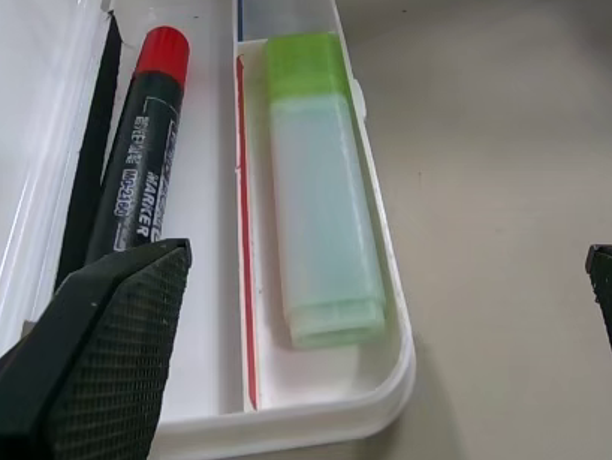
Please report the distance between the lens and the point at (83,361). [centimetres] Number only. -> 6.7
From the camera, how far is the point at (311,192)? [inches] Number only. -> 6.6
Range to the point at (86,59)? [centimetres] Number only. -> 20.4
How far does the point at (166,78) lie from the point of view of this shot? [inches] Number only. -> 7.6
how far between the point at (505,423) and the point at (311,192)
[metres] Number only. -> 0.079
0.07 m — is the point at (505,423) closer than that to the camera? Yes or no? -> No
